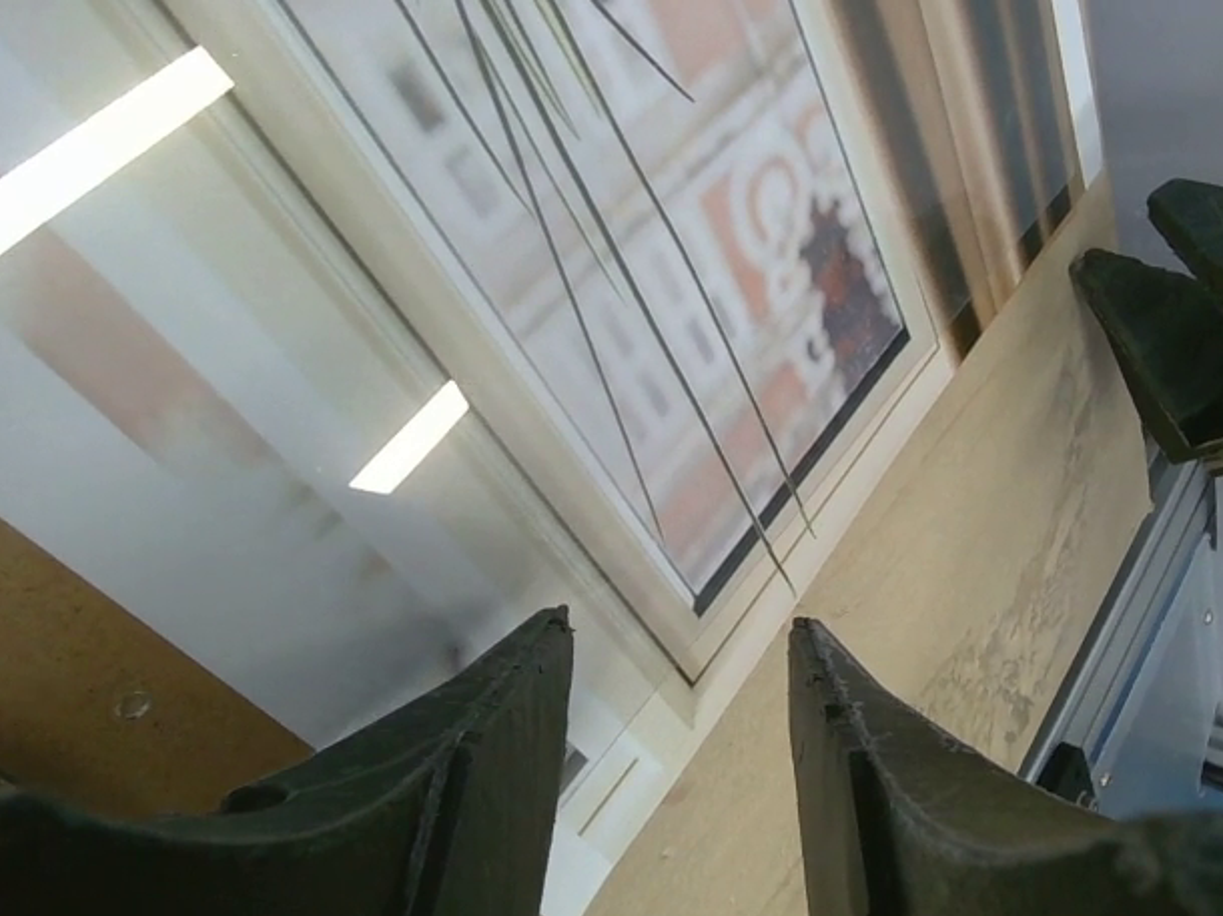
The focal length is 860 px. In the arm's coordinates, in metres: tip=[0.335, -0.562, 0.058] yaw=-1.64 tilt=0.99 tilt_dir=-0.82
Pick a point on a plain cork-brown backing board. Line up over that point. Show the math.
Plain cork-brown backing board: pixel (9, 656)
Where the gripper would land: (573, 592)
Error right in the picture ≈ -0.086 m
Error up in the picture ≈ 0.011 m (measured parallel to the ground, though from here the point appears below the landing spot)
Picture right, in the arm's axes = (cos(yaw), sin(yaw)) = (cos(-1.64), sin(-1.64)) = (-0.069, -0.998)
Picture up, in the arm's axes = (-sin(yaw), cos(yaw)) = (0.998, -0.069)
Move = error right × picture right + error up × picture up = -0.086 × (-0.069, -0.998) + 0.011 × (0.998, -0.069) = (0.017, 0.085) m
New position = tip + move = (0.335, -0.562) + (0.017, 0.085) = (0.352, -0.477) m
Length of the move = √(0.017² + 0.085²) = 0.087 m
Already lined up (within 0.02 m)? 0.087 ≥ 0.02, so no
